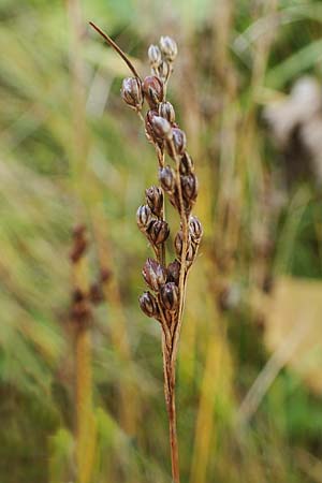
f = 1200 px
<question>What distance separates the brown seed capsule at column 151, row 128 from the camera?</question>
<answer>12.5 cm</answer>
<question>What's the range from the camera to the seed capsule at column 132, row 92?</question>
<answer>13.1 cm</answer>
<question>What distance separates the capsule cluster at stem tip at column 169, row 187 from the camera?</question>
<answer>12.3 cm</answer>
